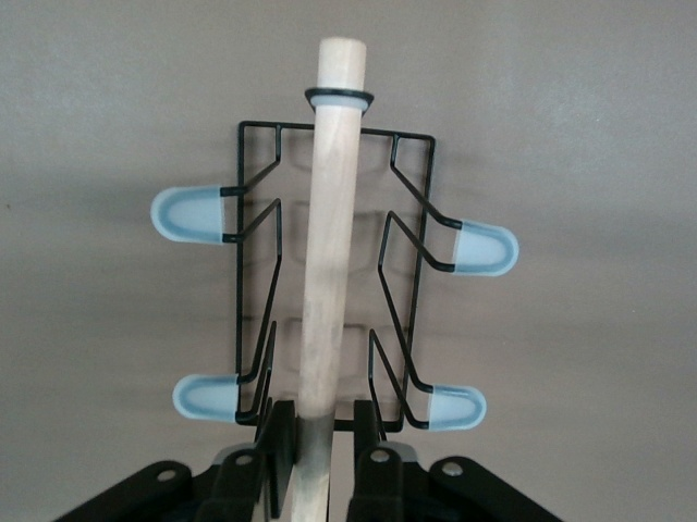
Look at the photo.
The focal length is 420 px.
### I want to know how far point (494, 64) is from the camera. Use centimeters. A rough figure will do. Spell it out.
Twenty-eight centimetres

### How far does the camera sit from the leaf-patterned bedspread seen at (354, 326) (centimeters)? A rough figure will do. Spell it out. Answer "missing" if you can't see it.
missing

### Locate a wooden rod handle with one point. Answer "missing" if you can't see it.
(327, 250)

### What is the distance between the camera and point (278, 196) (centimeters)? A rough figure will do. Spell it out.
Thirty centimetres

